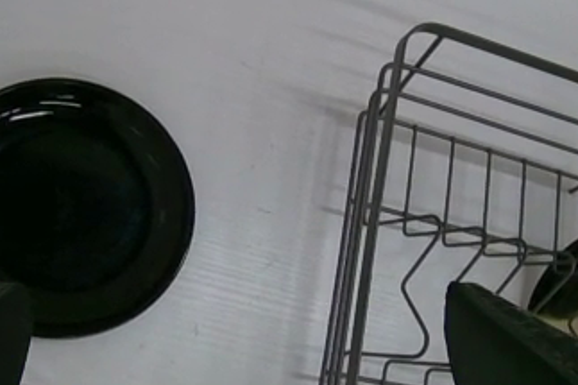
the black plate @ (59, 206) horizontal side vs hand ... left
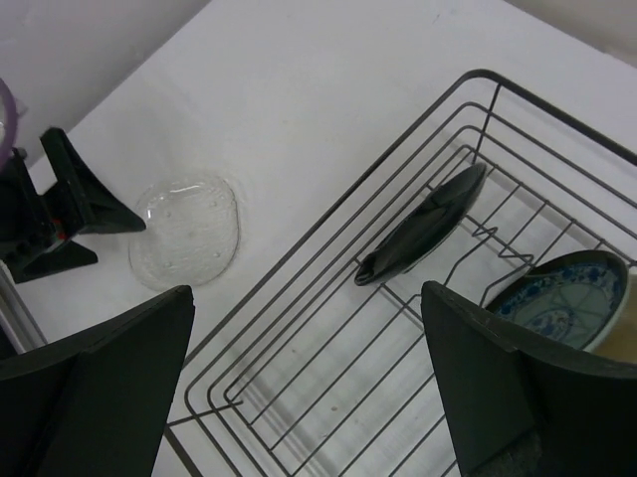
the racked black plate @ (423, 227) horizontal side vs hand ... right
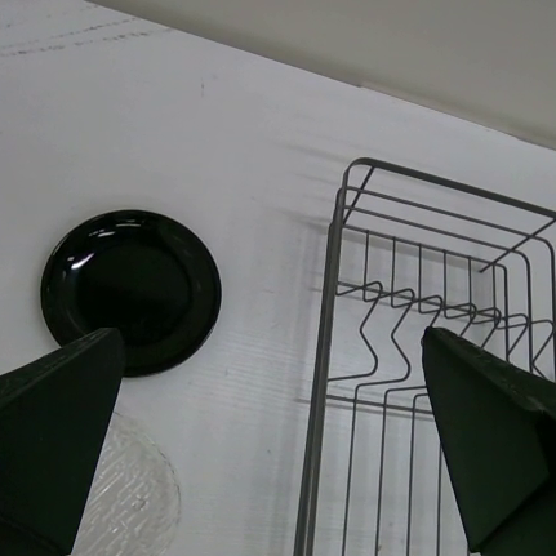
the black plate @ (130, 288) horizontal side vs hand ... left
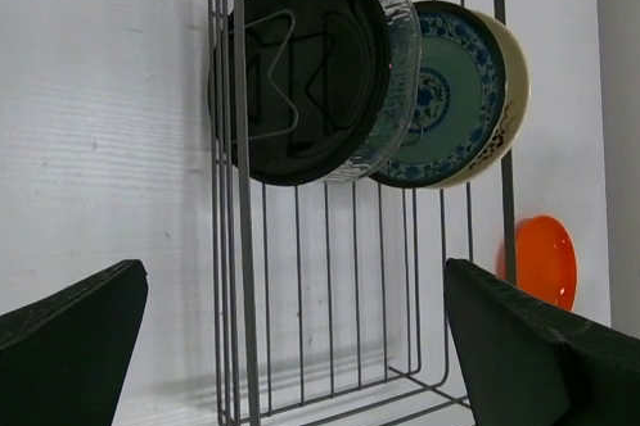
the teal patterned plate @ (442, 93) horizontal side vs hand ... right
